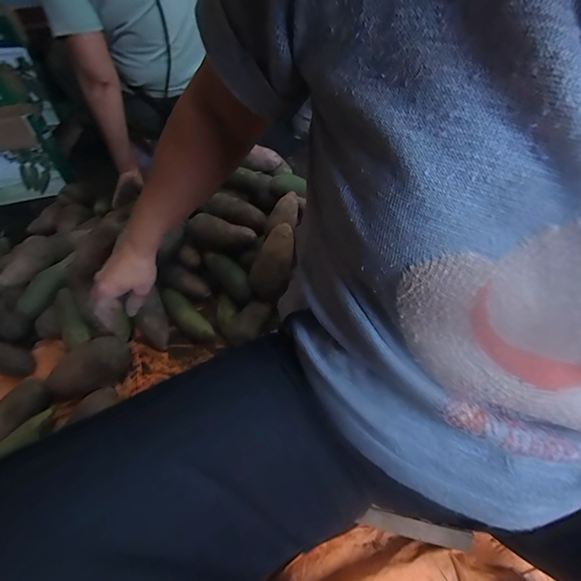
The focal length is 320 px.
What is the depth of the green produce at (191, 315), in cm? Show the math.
Opposite edges: (161, 290), (209, 342)
Real size ≈ 16.9 cm
Size in pixels = √((209 - 161)² + (342 - 290)²) = 71 px
Distance = focal length × real size / size in pixels = 320 × 16.9 / 71 = 76.2 cm
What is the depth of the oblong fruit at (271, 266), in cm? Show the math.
Opposite edges: (291, 227), (259, 298)
Real size ≈ 17.7 cm
Size in pixels = √((291 - 259)² + (298 - 227)²) = 78 px
Distance = focal length × real size / size in pixels = 320 × 17.7 / 78 = 72.6 cm
